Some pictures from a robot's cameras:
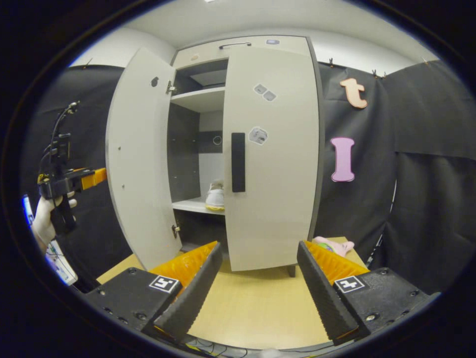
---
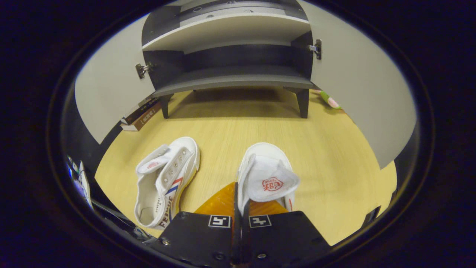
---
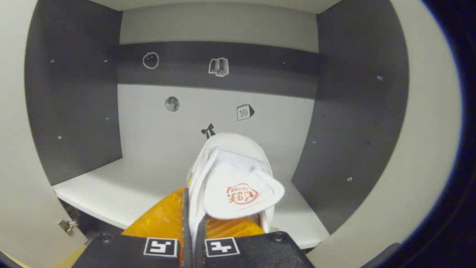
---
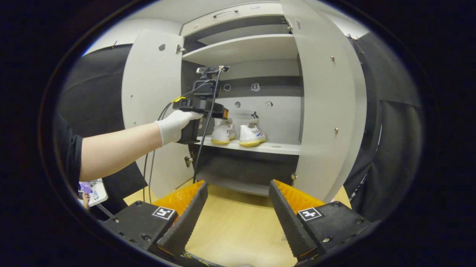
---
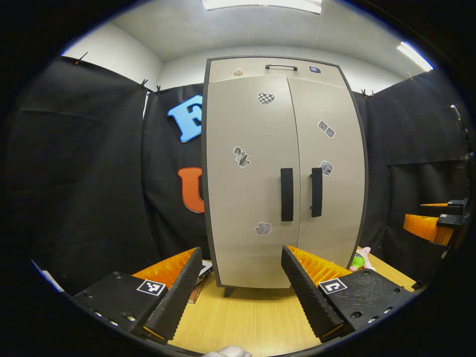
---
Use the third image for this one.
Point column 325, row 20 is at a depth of 26.8 cm.
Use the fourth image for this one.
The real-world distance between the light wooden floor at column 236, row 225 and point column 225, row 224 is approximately 4.4 cm.
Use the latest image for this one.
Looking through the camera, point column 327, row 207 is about 38.6 cm away.
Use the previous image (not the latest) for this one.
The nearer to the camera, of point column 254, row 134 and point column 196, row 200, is point column 196, row 200.
